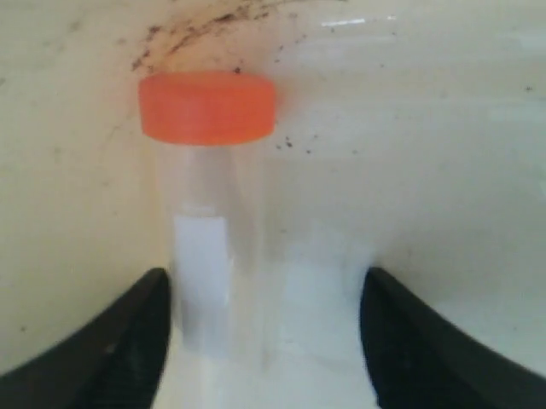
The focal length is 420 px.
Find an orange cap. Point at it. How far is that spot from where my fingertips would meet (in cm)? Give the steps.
Where the fingertips would meet: at (269, 299), depth ≈ 12.0 cm
Orange cap: at (209, 108), depth ≈ 8.6 cm
Forward = object depth - fingertip depth = 8.6 - 12.0 = -3.4 cm
Right of the fingertips ≈ -1.2 cm
Down from the fingertips ≈ -4.8 cm
Straight-line distance = √(forward² + right² + down²) = √((-3.4)² + (-1.2)² + (-4.8)²) = 6.0 cm
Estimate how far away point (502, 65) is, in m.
0.095
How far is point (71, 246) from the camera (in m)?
0.097
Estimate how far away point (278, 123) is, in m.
0.115
